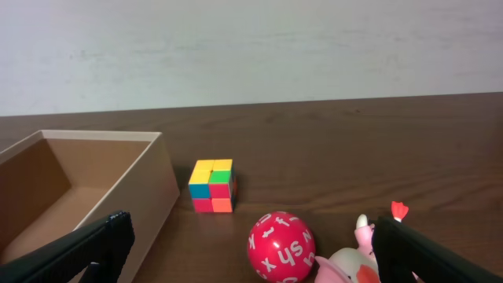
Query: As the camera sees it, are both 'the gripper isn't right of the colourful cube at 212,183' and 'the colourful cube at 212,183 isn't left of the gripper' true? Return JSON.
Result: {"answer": "no"}
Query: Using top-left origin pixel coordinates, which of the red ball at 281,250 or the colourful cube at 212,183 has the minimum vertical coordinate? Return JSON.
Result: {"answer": "the colourful cube"}
